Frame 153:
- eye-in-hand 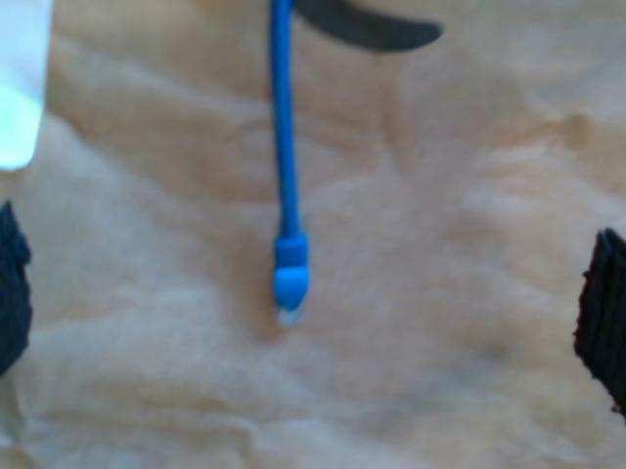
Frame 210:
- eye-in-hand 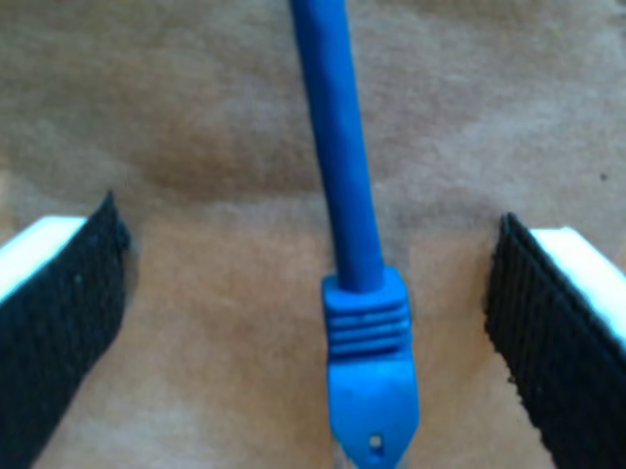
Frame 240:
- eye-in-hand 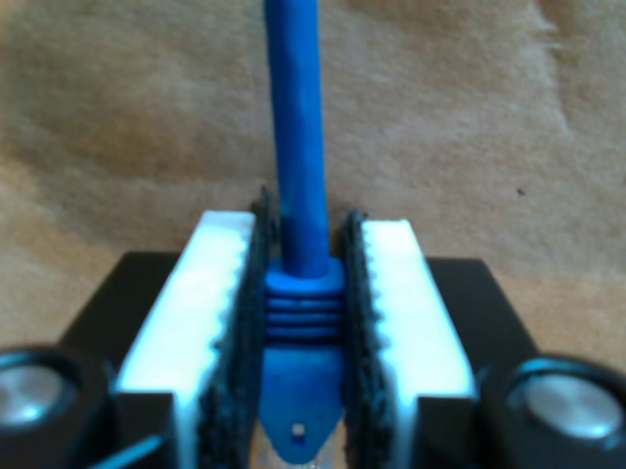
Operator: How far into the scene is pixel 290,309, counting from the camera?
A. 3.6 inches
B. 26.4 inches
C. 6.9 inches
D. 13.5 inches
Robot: A
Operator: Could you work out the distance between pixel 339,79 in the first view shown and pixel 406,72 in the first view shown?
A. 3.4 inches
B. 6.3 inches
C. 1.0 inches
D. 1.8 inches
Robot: C
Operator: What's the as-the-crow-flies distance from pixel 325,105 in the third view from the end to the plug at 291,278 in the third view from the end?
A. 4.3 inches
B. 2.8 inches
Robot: B
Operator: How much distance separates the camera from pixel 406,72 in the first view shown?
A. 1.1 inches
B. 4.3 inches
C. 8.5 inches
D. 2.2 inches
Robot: C
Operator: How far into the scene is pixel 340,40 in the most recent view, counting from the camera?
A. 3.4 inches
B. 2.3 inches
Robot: A
